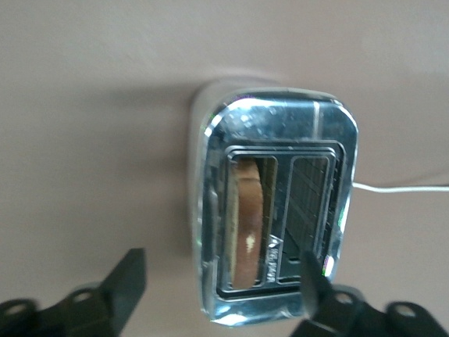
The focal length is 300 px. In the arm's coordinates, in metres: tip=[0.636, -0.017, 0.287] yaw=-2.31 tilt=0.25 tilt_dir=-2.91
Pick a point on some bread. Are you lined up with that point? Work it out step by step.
Bread: pixel (248, 223)
Where the gripper would land: (205, 187)
Offset right in the picture ≈ 0.028 m
Offset up in the picture ≈ -0.016 m
Picture right, in the arm's axes = (cos(yaw), sin(yaw)) = (cos(-2.31), sin(-2.31)) = (-0.674, -0.739)
Picture up, in the arm's axes = (-sin(yaw), cos(yaw)) = (0.739, -0.674)
Move = offset right * picture right + offset up * picture up = 0.028 * (-0.674, -0.739) + (-0.016) * (0.739, -0.674) = (-0.031, -0.010) m
New position = tip + move = (0.636, -0.017) + (-0.031, -0.010) = (0.605, -0.027) m
Distance to move = sqrt((-0.031)^2 + (-0.010)^2) = 0.033 m
Lined up (within 0.02 m)? 0.033 >= 0.02, so no
